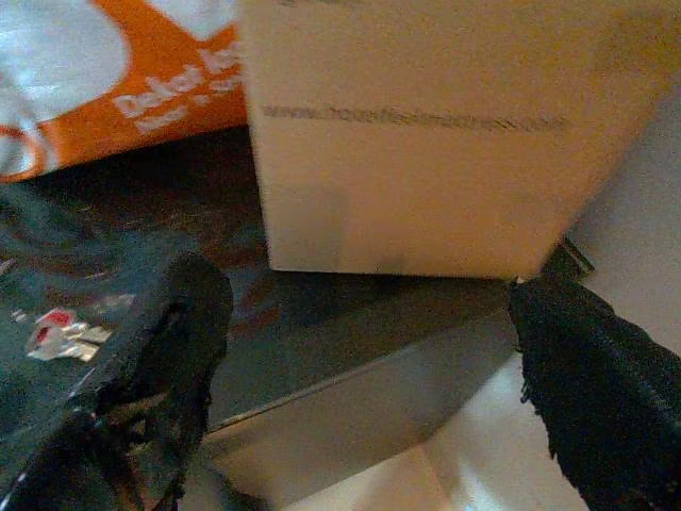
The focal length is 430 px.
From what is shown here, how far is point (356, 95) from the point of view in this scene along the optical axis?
15.5 centimetres

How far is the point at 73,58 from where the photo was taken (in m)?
0.245

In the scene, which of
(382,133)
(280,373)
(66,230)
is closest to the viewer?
(382,133)

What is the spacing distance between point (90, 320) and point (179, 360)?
21.2 cm

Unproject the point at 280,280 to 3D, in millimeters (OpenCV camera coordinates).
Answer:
(-36, 19, 266)

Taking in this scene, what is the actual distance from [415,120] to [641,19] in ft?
0.243

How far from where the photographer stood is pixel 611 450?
0.068m

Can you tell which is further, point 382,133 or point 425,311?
point 425,311

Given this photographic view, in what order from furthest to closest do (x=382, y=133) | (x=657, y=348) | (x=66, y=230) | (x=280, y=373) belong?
1. (x=66, y=230)
2. (x=280, y=373)
3. (x=382, y=133)
4. (x=657, y=348)

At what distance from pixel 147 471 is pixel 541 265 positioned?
22.9 cm

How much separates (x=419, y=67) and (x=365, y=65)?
0.73 inches

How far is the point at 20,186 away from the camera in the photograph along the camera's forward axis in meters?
0.310

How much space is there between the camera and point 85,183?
0.310m

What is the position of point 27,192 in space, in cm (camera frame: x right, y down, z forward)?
(-22.4, -4.2, 30.7)

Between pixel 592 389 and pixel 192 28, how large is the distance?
0.279 meters

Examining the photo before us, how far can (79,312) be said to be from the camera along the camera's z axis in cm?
25.1

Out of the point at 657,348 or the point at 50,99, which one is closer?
the point at 657,348

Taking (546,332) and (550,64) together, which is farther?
(550,64)

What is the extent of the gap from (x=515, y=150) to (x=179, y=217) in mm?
218

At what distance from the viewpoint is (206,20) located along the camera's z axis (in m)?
0.261

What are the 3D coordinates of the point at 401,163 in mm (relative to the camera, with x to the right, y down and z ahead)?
(27, -37, 182)

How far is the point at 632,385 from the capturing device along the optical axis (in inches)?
2.49

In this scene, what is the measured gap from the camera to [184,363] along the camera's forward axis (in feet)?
0.241
